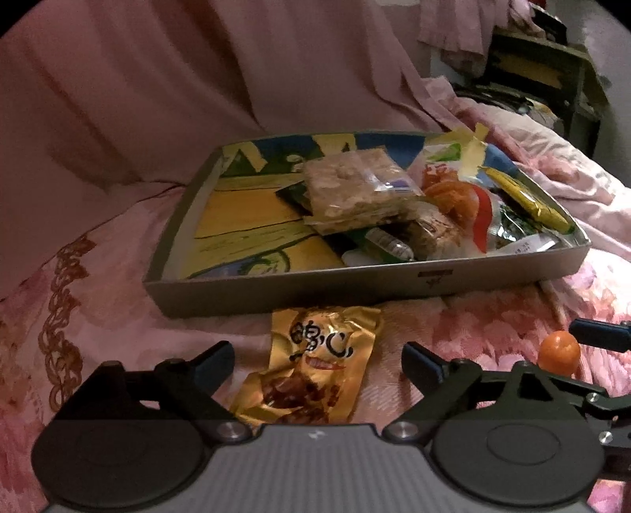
1. Give me the range from the camera to the surface at (297, 185). Use centimetres. Number only.
29.0
2. Is the surface at (268, 78) in front of the surface at (298, 211), as seen from the camera?
no
3. What depth does the camera see the gold snack packet @ (311, 371) at in centimetres? Number only. It may not be in the frame, in which case answer "n/a".
14.1
4. how far away is the shallow grey box @ (355, 284) from the camera in this shot
Use centimetres. Number only. It may not be in the frame, in which case answer "n/a".
16.7
5. At which pixel can you see a pink sheet, and how far away, in centimetres? It may not be in the frame, in which case answer "n/a".
(196, 79), 32.0 centimeters
